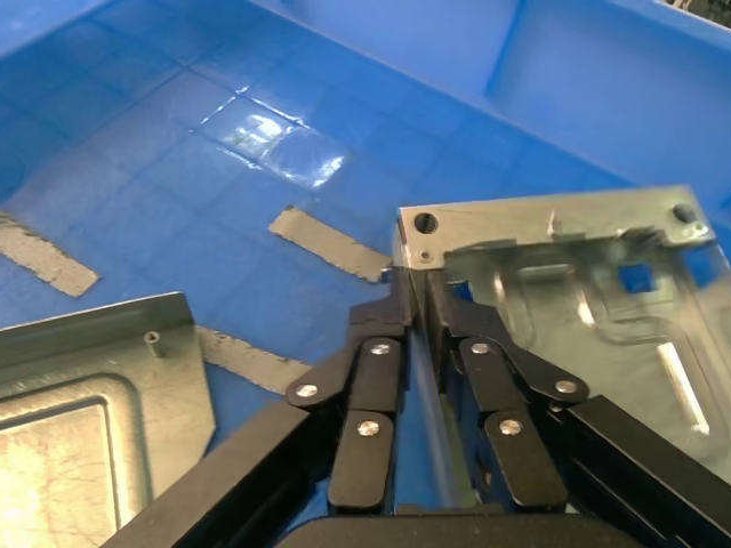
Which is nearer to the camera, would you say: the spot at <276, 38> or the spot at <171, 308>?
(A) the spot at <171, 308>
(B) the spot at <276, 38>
A
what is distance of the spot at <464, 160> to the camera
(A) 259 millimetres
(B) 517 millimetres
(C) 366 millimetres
A
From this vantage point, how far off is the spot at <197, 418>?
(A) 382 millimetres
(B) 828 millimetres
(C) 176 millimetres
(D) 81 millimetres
C
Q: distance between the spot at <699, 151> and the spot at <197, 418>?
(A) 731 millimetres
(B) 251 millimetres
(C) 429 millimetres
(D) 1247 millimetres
B
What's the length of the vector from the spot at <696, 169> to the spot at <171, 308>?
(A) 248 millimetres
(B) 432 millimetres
A
